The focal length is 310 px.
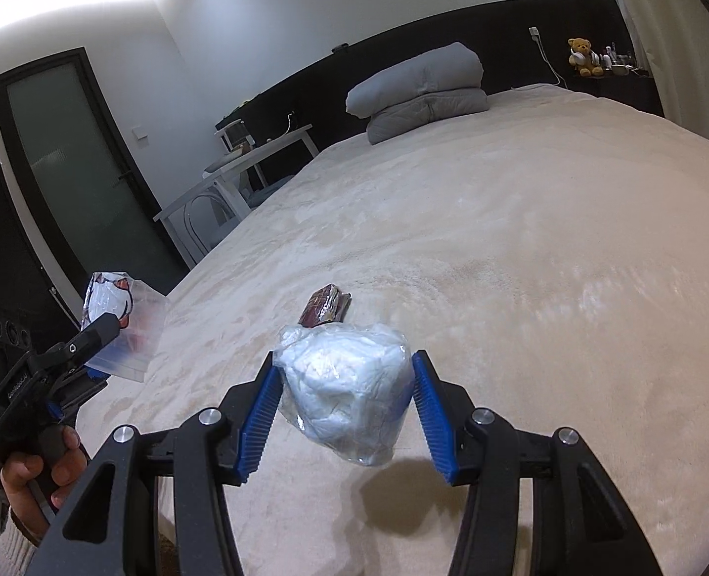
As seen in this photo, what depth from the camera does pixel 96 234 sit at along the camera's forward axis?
1096 mm

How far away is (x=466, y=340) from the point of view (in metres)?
0.228

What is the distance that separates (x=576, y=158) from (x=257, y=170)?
2.099 metres

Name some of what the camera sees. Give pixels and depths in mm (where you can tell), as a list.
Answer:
- dark door [81, 165]
- small dark red wrapper [326, 306]: 327 mm
- crumpled white plastic bag [343, 387]: 91 mm
- cup [121, 318]: 160 mm

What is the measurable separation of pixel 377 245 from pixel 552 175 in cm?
30.1

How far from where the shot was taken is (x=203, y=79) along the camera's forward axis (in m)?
1.714

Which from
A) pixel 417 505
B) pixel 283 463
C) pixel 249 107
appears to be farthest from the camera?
pixel 249 107

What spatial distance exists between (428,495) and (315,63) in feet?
6.851

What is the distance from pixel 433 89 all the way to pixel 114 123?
174.6cm

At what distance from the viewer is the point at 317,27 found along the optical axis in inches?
54.57

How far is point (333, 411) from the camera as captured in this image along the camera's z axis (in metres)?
0.094

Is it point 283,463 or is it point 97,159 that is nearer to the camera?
point 283,463

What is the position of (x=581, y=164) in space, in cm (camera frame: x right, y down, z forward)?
(36.9, -19.7, 35.9)

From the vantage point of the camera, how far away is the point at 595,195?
0.939 ft

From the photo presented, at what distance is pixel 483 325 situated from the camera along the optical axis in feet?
0.762

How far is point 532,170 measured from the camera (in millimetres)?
412

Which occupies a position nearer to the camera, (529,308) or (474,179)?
(529,308)

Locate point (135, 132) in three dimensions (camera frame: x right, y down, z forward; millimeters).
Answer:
(-1311, -936, 1292)
